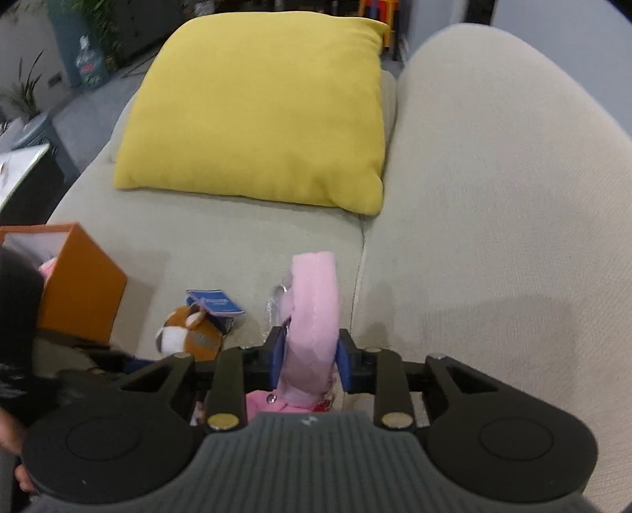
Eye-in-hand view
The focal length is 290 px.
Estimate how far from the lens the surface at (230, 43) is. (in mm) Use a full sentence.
The surface at (230, 43) lies at roughly 325 millimeters from the camera.
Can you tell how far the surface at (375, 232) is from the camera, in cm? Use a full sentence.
The depth of the surface at (375, 232) is 31.6 centimeters.
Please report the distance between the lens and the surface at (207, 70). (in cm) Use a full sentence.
Relative to the camera, the surface at (207, 70) sits at a depth of 32.7 centimeters.
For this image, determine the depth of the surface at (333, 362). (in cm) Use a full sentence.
In this image, the depth of the surface at (333, 362) is roughly 11.8 centimeters.
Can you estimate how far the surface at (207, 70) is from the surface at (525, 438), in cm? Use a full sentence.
distance from the surface at (525, 438) to the surface at (207, 70) is roughly 47.3 centimeters
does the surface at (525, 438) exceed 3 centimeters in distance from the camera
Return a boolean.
true
